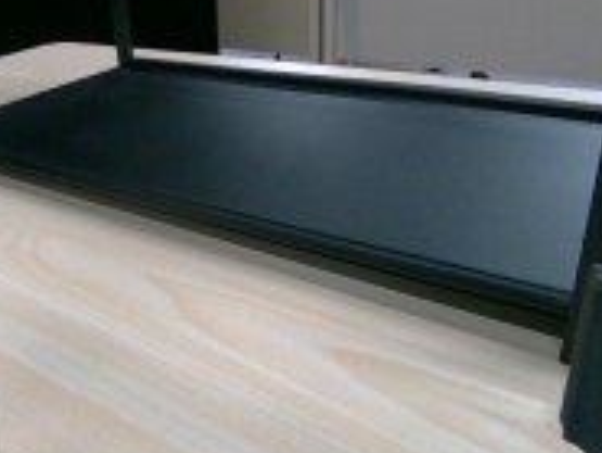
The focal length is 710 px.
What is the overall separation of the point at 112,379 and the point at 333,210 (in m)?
0.132

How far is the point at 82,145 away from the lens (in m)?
0.387

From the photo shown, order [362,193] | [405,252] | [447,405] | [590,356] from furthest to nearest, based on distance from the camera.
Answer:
[362,193] > [405,252] > [447,405] > [590,356]

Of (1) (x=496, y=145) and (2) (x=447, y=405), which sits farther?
(1) (x=496, y=145)

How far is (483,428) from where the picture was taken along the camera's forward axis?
0.198 metres

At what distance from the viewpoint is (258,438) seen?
190mm

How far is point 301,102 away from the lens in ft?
1.481

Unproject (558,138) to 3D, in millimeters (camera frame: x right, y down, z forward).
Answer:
(124, -44, 386)

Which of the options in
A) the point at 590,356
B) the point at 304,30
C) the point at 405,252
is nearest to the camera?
the point at 590,356

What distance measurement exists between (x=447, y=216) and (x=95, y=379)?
16.1cm

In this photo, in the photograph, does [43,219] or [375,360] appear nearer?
[375,360]

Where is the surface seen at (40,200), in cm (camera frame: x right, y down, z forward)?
(-12.8, -1.3, 33.2)

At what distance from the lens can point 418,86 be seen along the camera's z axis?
458 millimetres

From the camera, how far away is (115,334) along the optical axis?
9.11 inches

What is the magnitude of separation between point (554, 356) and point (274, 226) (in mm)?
109

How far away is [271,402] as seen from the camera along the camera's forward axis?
20.4 centimetres

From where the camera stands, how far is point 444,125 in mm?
408

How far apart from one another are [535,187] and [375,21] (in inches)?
48.26

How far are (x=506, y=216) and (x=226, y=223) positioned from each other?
112 mm

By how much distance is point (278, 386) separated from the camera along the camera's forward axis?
0.210m

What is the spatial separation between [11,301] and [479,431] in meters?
0.164

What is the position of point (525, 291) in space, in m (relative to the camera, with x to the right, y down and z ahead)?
(0.068, 0.021, 0.241)

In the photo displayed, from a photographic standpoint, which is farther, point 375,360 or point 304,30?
point 304,30
